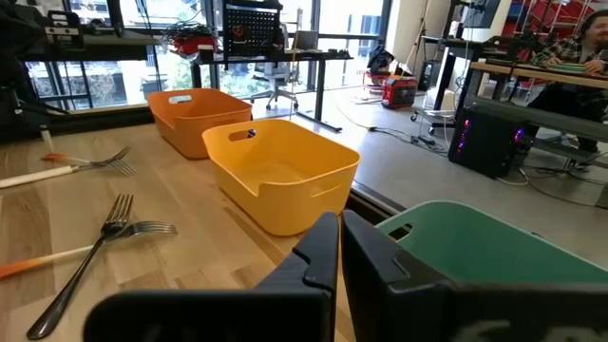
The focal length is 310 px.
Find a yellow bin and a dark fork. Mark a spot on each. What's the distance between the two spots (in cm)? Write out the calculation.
Yellow bin: pixel (286, 170), depth ≈ 49.8 cm
Dark fork: pixel (115, 223), depth ≈ 35.1 cm
Gap across the image ≈ 19.7 cm
Depth gap = 49.8 - 35.1 = 14.7 cm
Distance = √(gap across the image² + depth gap²) = √(19.7² + 14.7²) = 24.6 cm
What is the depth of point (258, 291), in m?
0.035
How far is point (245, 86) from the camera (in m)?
3.794
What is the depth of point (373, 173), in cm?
255.2
